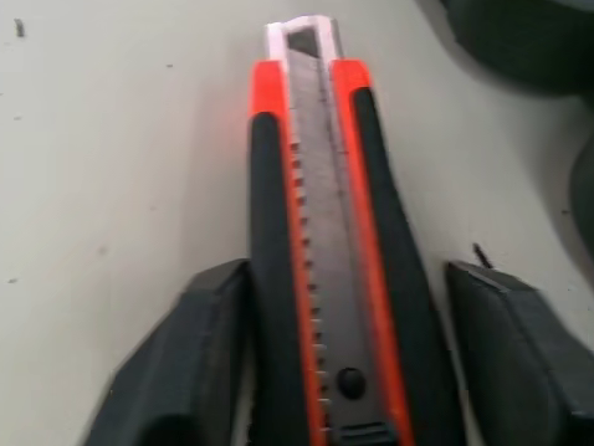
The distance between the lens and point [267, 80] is 11 centimeters.
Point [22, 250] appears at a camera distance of 10 centimeters.
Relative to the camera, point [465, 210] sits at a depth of 10 centimeters.
